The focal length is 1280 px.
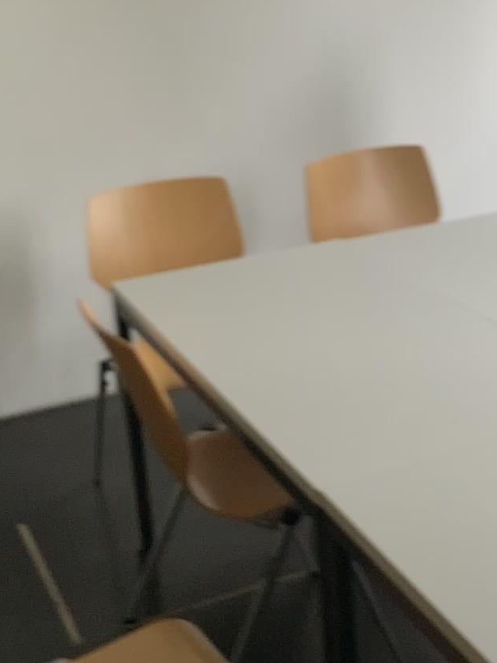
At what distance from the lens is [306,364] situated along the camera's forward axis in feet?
7.89

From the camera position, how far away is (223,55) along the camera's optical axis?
411cm

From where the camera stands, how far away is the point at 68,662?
2.10 metres

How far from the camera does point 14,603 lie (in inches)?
121

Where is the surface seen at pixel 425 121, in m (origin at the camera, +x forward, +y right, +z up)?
(4.48, 0.63, 0.74)

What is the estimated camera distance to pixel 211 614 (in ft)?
9.58

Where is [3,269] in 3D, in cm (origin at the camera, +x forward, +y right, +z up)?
(404, -77, 20)

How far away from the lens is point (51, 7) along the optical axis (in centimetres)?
384

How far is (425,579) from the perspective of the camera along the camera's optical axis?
1669 mm

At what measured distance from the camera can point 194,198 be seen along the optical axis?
3500 millimetres

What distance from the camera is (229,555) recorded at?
3209 mm

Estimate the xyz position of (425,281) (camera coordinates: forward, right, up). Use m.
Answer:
(2.80, 0.39, 0.11)
